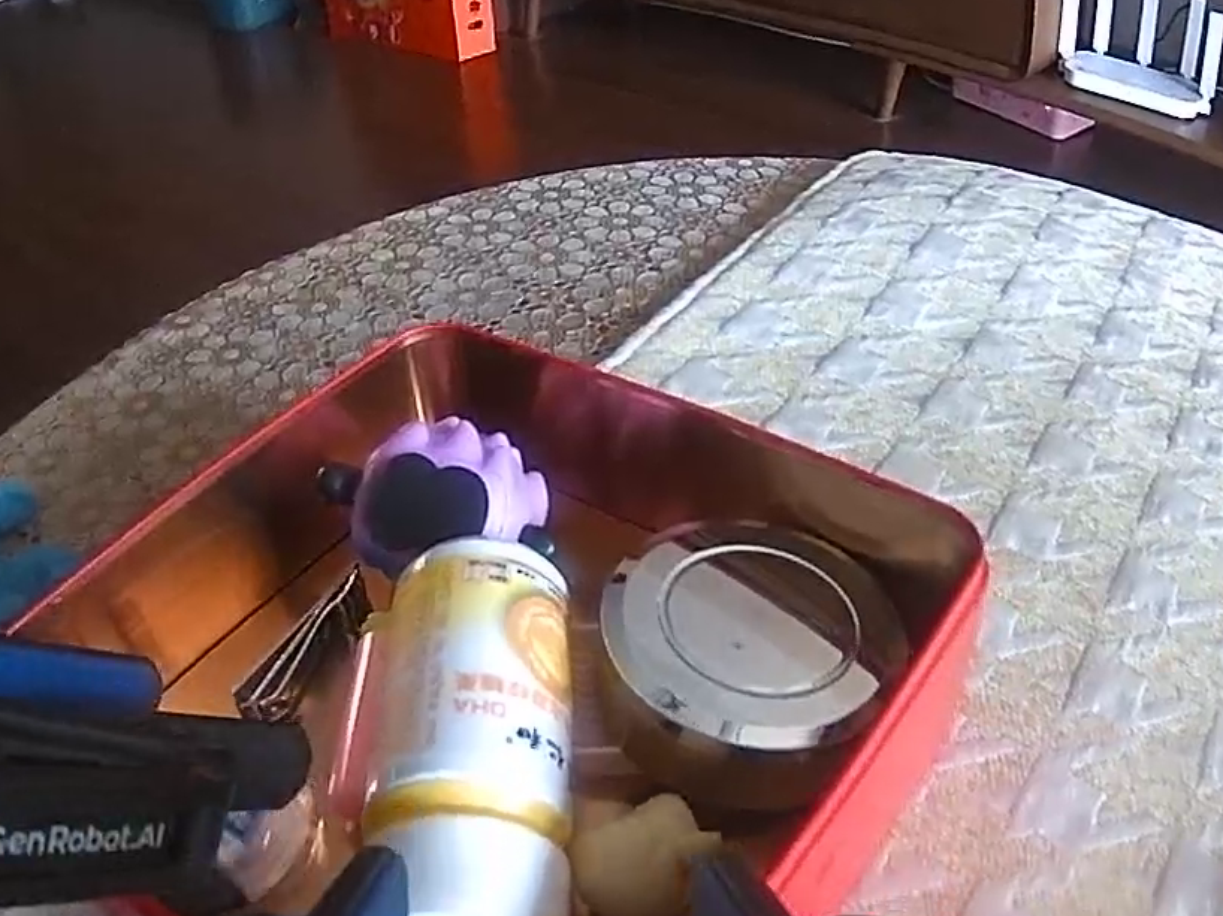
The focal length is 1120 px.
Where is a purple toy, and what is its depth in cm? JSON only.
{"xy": [453, 495], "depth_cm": 28.2}
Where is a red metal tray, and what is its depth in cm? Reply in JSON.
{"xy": [939, 644], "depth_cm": 22.3}
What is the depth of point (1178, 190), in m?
1.475
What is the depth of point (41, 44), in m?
2.893
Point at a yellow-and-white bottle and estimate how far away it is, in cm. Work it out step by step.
Location: (476, 734)
Edge pixels: (368, 771), (571, 776)
Apparent size = √((571 − 368)² + (776 − 771)²) = 203 px
True size ≈ 4.3 cm
Depth = focal length × true size ÷ apparent size = 1120 × 4.3 ÷ 203 = 23.7 cm
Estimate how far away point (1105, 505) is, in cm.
33.6
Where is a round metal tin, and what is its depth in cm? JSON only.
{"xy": [737, 637], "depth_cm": 26.1}
